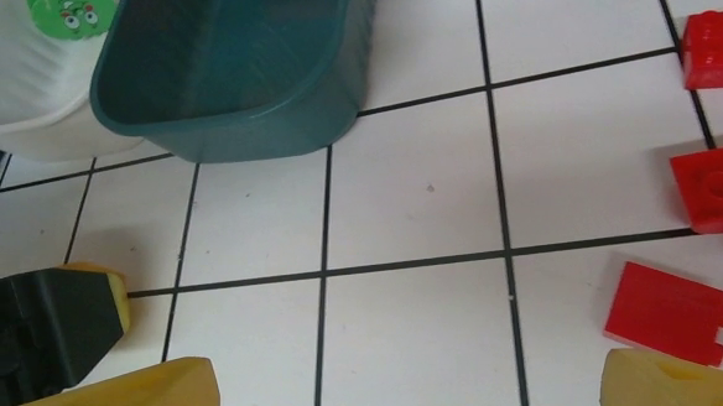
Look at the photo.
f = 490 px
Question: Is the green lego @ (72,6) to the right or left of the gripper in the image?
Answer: Left

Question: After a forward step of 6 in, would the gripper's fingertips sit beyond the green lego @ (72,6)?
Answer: No

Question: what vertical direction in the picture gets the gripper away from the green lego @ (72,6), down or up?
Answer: Down

